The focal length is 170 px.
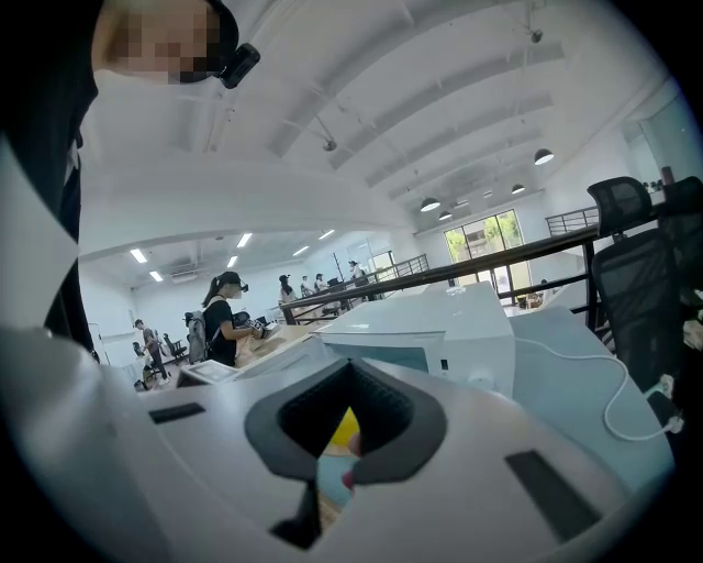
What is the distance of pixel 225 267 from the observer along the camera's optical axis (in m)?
4.944

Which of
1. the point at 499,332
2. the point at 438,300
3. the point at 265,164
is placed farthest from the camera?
the point at 265,164

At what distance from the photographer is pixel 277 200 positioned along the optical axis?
258.1 centimetres

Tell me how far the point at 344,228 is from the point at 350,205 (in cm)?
67.9

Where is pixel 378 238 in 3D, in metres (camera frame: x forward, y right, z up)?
(5.558, 0.927, 1.379)

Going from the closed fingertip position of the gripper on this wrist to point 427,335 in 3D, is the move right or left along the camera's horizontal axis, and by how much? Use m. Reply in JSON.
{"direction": "right", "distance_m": 0.137}

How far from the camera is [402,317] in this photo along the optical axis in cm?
36.6

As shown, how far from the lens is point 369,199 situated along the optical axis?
15.583 ft

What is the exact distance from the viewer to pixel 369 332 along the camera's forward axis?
0.338 m

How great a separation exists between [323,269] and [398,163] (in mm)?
4018

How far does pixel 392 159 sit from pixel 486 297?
16.276 ft

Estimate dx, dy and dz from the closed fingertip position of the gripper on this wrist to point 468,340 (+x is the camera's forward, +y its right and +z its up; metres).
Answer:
(0.091, 0.172, -0.034)

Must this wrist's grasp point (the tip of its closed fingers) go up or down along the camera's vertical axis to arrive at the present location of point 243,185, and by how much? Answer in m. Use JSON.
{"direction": "up", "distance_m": 1.514}

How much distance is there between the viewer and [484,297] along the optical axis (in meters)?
0.300

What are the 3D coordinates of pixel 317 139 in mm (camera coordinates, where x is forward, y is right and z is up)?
(2619, -640, 2678)

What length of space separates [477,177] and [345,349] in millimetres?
7126

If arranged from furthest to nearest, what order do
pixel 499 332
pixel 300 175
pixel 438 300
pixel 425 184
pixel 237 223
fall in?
pixel 425 184, pixel 300 175, pixel 237 223, pixel 438 300, pixel 499 332

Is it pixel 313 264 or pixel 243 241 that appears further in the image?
pixel 313 264

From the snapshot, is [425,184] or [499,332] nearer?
[499,332]

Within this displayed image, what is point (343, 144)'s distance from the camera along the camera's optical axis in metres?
3.000

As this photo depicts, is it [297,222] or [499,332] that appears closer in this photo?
[499,332]

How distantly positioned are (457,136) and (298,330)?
530.1cm

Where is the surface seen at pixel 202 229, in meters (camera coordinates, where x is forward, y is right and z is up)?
(1.653, -1.889, 0.624)

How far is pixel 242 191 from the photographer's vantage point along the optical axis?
2126 millimetres

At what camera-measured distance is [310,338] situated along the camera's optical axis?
0.427m

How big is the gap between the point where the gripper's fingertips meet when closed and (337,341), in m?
0.319

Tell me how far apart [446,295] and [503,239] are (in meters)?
7.053
